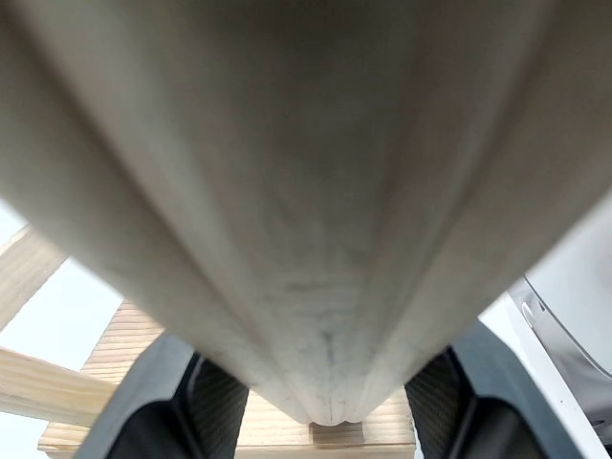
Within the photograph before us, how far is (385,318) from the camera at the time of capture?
0.05m

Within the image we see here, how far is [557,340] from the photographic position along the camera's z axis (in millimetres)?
211

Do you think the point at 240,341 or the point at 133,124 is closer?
the point at 133,124

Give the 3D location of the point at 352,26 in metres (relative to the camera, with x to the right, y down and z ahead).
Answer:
(0.003, -0.019, 0.025)

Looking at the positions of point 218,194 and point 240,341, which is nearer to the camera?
point 218,194

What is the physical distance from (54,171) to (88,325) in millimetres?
300

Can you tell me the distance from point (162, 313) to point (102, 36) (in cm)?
3.7

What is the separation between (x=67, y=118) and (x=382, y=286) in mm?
42

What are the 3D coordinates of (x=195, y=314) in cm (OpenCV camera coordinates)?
(-2.0, 1.1, 4.8)

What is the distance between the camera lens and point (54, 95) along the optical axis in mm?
28

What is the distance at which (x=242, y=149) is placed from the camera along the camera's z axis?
0.097 ft

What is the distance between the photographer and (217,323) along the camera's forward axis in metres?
0.05

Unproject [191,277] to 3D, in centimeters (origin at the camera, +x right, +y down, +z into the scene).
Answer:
(-1.8, 0.4, 4.2)

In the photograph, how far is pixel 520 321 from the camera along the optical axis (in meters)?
0.23

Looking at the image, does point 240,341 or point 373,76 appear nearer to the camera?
point 373,76

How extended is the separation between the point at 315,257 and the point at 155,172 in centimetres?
2.1

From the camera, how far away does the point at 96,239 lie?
0.04 m

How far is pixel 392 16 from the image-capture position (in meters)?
0.02

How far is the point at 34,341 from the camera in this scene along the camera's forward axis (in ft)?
0.82
